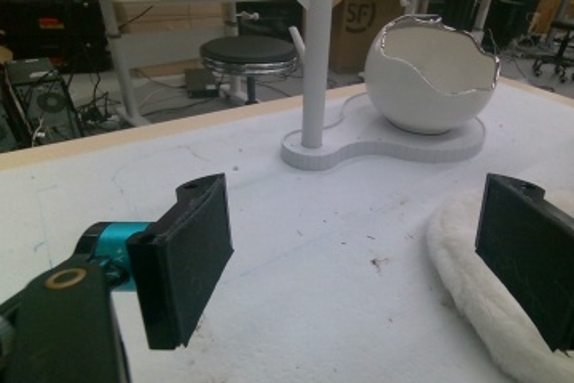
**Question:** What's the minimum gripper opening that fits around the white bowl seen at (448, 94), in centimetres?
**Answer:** 12.4cm, roughly.

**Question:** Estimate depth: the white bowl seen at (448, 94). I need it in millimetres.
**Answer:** 318mm, roughly.

